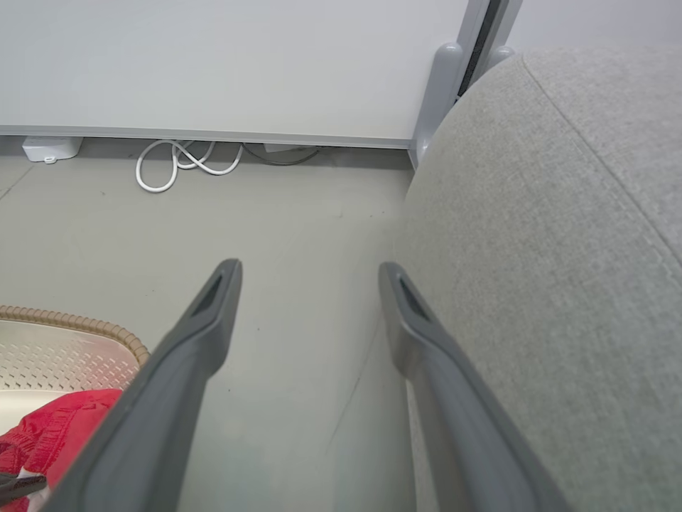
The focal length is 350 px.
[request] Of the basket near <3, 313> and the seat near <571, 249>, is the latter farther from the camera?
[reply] no
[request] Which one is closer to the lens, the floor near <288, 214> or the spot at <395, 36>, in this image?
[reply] the spot at <395, 36>
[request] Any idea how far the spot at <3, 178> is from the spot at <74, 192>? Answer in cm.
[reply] 15.9 centimeters
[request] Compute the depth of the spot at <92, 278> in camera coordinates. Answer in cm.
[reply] 47.6 centimeters
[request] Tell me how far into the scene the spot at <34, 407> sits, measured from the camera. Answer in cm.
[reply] 34.4 centimeters
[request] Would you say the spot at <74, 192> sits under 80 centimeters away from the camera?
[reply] yes
